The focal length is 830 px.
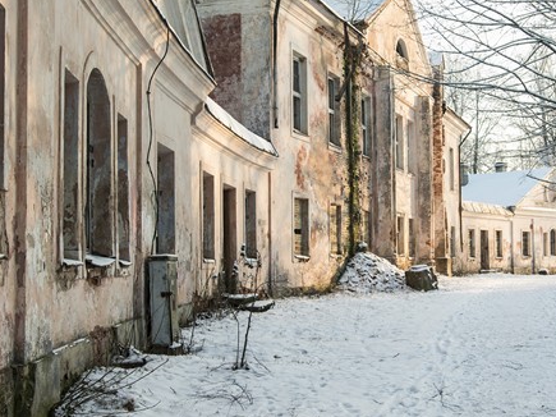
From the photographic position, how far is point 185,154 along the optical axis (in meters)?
11.6

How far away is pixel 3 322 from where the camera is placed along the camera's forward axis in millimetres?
4997

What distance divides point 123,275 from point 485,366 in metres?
3.74

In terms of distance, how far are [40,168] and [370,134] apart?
64.3 ft

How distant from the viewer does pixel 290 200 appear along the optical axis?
1902 centimetres

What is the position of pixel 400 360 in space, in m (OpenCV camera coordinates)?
(1.32, 1.63, 8.89)

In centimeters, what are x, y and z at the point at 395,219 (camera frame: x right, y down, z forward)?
(355, 33, 2500)

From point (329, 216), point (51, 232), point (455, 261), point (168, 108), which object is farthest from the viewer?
point (455, 261)

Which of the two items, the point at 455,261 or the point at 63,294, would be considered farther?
the point at 455,261

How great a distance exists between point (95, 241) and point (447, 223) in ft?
85.2

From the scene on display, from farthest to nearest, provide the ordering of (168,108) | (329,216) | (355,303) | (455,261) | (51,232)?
1. (455,261)
2. (329,216)
3. (355,303)
4. (168,108)
5. (51,232)

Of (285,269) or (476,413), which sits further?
(285,269)

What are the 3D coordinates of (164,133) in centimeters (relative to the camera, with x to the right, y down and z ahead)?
(-139, -92, 1039)

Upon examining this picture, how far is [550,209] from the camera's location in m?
47.6

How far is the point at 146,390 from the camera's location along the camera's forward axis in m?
6.68

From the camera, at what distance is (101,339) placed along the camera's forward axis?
23.9ft

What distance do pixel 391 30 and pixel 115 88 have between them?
61.8ft

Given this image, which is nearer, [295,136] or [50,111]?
[50,111]

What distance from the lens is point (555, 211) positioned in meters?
48.0

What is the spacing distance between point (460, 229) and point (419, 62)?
10.1 m

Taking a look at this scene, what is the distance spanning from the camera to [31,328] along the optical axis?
5421 mm

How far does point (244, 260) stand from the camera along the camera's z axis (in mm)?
15999

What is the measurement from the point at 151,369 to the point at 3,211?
9.60 ft
